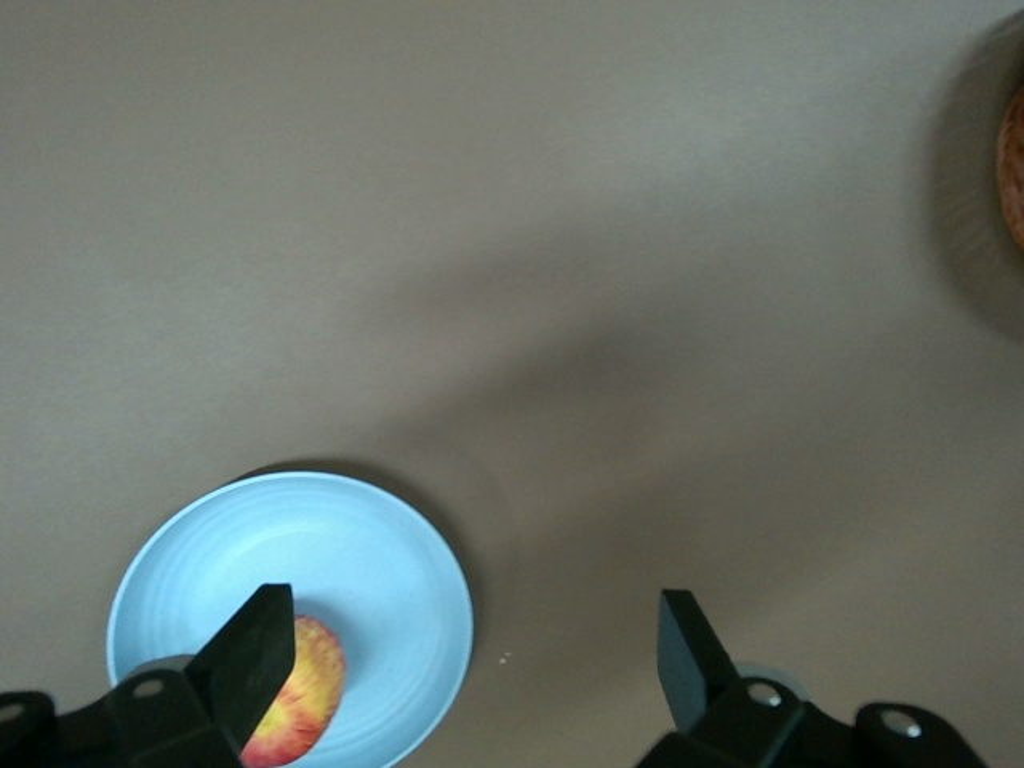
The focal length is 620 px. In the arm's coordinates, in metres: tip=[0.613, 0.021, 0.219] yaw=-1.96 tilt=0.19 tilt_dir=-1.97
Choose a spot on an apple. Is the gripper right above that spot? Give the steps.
Apple: at (304, 708)
Spot straight below the gripper: (432, 462)
Gap right in the picture ≈ -0.073 m
Gap up in the picture ≈ -0.112 m
Picture right, in the arm's axes = (cos(yaw), sin(yaw)) = (cos(-1.96), sin(-1.96)) = (-0.379, -0.925)
Picture up, in the arm's axes = (-sin(yaw), cos(yaw)) = (0.925, -0.379)
Move = gap right × picture right + gap up × picture up = -0.073 × (-0.379, -0.925) + (-0.112) × (0.925, -0.379) = (-0.076, 0.110) m
Target = tip + move = (0.613, 0.021) + (-0.076, 0.110) = (0.537, 0.131) m
Length of the move = √((-0.076)² + 0.110²) = 0.134 m
Lined up (within 0.02 m)? 0.134 ≥ 0.02, so no
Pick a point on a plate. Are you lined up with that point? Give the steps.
Plate: at (364, 564)
Spot straight below the gripper: (432, 462)
Gap right in the picture ≈ -0.044 m
Gap up in the picture ≈ -0.059 m
Picture right, in the arm's axes = (cos(yaw), sin(yaw)) = (cos(-1.96), sin(-1.96)) = (-0.379, -0.925)
Picture up, in the arm's axes = (-sin(yaw), cos(yaw)) = (0.925, -0.379)
Move = gap right × picture right + gap up × picture up = -0.044 × (-0.379, -0.925) + (-0.059) × (0.925, -0.379) = (-0.038, 0.063) m
Target = tip + move = (0.613, 0.021) + (-0.038, 0.063) = (0.575, 0.084) m
Length of the move = √((-0.038)² + 0.063²) = 0.074 m
Lined up (within 0.02 m)? 0.074 ≥ 0.02, so no
